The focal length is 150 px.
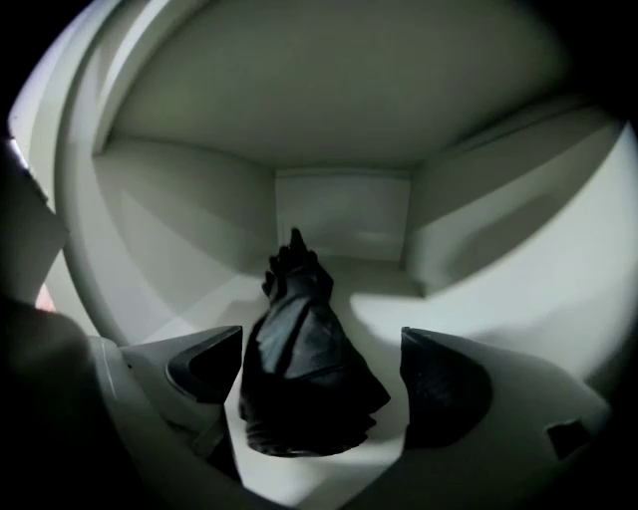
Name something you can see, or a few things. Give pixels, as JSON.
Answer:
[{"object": "umbrella", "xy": [299, 359]}]

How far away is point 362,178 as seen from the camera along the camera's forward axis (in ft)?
0.985

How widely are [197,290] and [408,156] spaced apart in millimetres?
377

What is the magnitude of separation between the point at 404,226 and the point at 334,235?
0.162 m

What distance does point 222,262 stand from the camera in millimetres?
228

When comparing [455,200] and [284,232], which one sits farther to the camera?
[284,232]

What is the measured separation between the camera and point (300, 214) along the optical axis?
361 mm

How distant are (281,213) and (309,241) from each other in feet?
0.333

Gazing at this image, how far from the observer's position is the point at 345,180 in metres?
0.311

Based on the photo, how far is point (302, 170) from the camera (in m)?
0.326

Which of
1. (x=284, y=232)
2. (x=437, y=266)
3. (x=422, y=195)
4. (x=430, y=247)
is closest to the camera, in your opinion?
(x=437, y=266)

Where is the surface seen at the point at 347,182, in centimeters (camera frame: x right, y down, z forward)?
(6.3, -15.5, 31.1)

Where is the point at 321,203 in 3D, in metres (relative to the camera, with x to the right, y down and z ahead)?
(0.006, -0.114, 0.340)

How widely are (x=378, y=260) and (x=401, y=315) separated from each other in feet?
0.603

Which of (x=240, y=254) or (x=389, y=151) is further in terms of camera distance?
(x=240, y=254)

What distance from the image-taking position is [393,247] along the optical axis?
0.329 metres

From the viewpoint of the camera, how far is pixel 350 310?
0.613 ft

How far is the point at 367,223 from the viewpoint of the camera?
1.078ft
